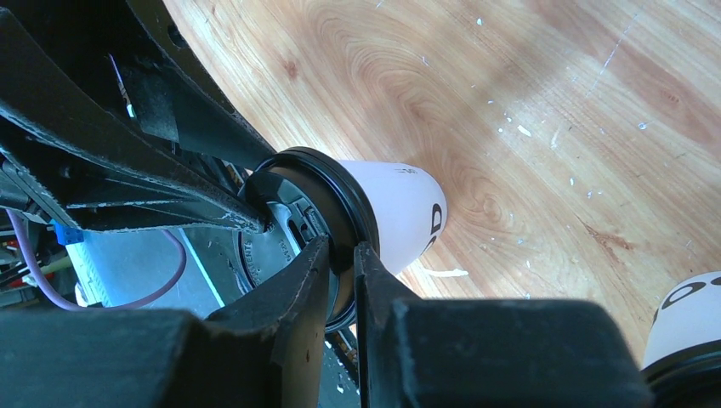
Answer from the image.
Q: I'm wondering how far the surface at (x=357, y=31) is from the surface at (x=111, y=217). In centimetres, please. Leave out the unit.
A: 20.2
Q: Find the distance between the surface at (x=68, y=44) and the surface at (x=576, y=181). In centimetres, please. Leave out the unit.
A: 23.8
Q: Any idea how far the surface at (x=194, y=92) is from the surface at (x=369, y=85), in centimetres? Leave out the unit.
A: 14.1
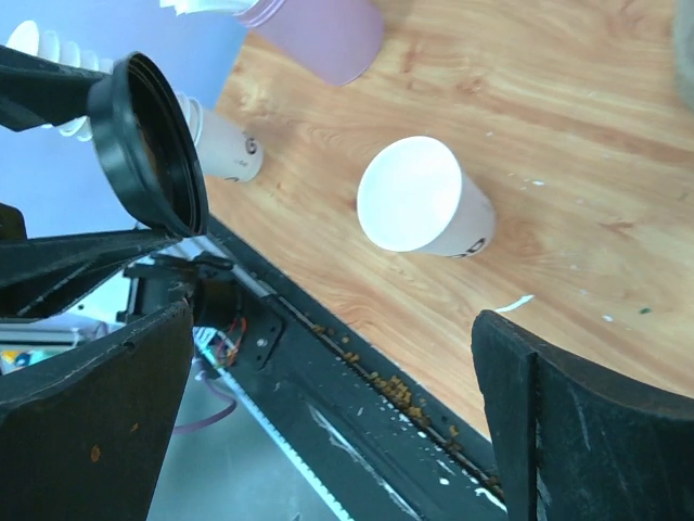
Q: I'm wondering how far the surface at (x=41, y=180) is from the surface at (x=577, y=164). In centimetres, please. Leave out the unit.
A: 70.7
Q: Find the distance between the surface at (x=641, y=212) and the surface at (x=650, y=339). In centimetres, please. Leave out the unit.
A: 9.5
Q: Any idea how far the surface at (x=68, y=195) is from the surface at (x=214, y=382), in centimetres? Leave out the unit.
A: 37.7
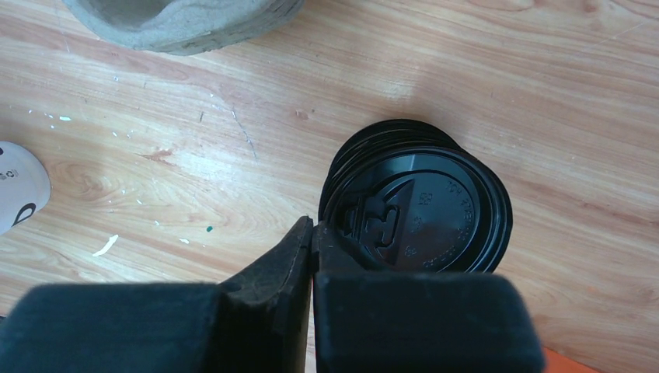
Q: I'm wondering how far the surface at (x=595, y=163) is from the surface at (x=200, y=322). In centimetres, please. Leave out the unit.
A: 27.2
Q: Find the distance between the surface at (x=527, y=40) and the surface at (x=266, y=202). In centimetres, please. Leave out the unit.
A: 20.3
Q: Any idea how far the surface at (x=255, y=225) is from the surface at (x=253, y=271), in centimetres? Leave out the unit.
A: 17.6
